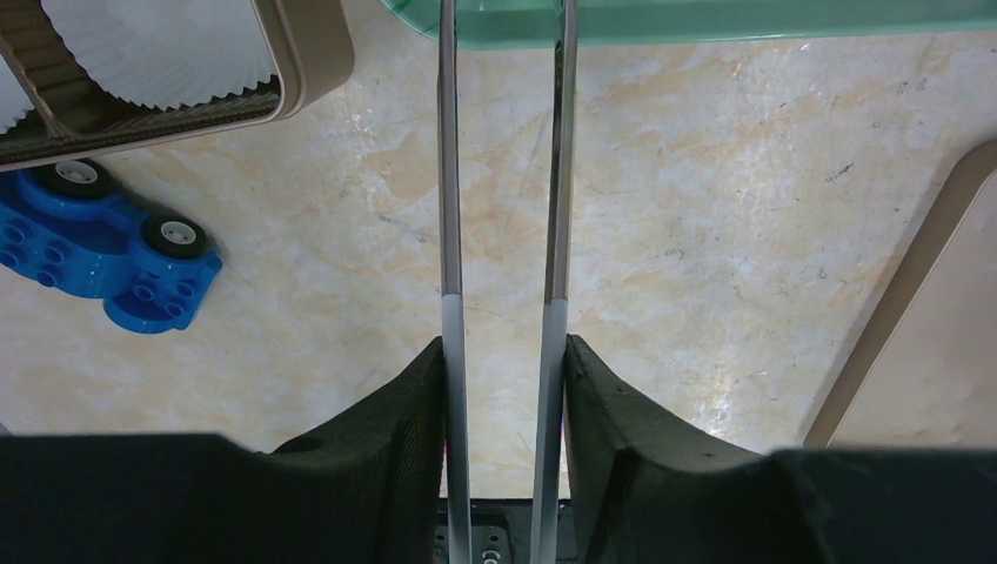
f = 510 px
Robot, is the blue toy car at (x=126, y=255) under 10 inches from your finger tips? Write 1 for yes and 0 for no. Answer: 1
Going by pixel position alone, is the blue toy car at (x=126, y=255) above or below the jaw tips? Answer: above
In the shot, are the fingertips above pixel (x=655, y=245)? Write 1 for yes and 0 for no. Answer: 0
